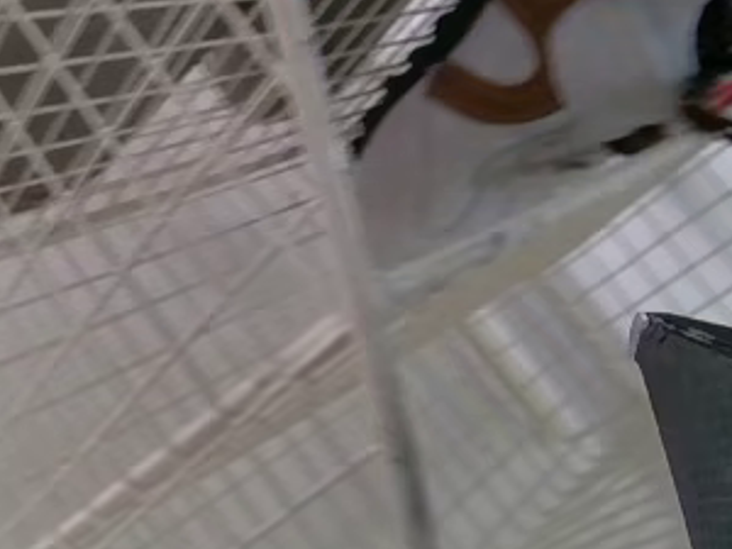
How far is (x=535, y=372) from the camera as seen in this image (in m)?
0.387

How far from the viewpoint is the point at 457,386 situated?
0.350 metres

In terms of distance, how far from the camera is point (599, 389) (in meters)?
0.406

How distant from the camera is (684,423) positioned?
0.098 metres

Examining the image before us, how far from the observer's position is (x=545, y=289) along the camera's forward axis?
421 millimetres

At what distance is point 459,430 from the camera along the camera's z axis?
0.335m

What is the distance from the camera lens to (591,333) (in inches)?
16.71
